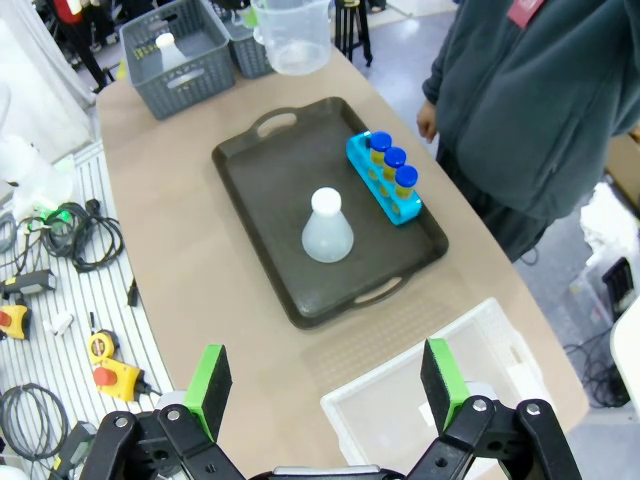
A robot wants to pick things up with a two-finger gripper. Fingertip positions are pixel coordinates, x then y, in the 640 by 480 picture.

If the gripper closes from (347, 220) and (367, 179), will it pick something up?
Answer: No

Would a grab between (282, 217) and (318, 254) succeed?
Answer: No

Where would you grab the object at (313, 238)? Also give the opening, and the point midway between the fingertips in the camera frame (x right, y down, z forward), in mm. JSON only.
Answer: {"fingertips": [[305, 199], [349, 218]], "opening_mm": 68, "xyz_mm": [10, -53, 500]}

